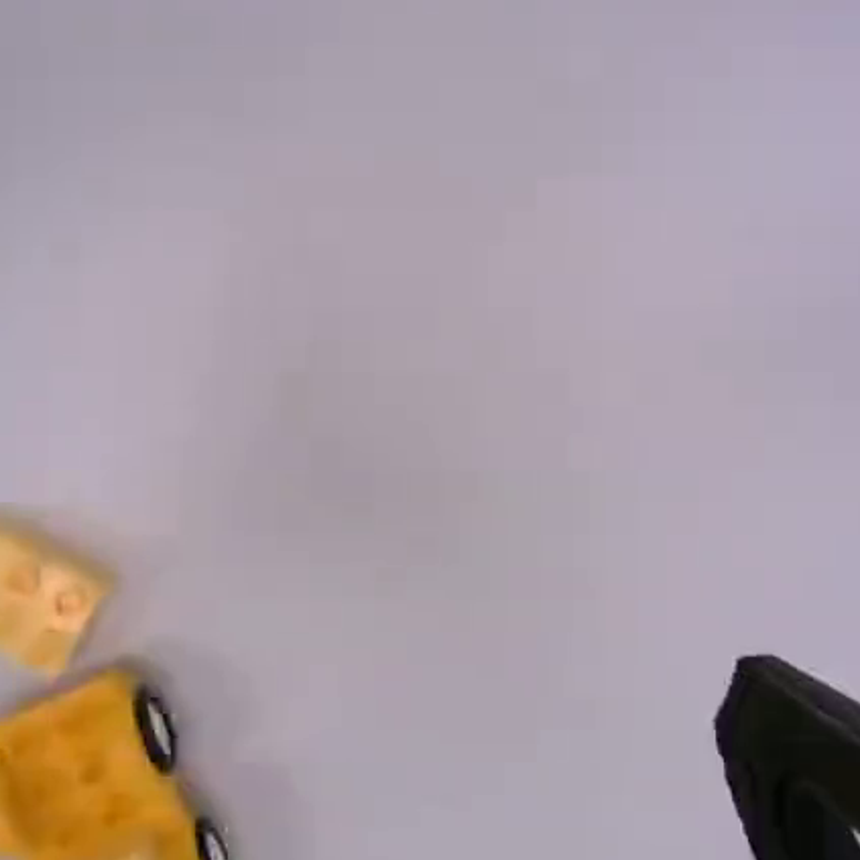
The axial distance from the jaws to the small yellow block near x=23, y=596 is 11.5 centimetres.
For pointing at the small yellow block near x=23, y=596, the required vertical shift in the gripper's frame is down.
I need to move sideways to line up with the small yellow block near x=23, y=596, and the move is 9.5 centimetres left.
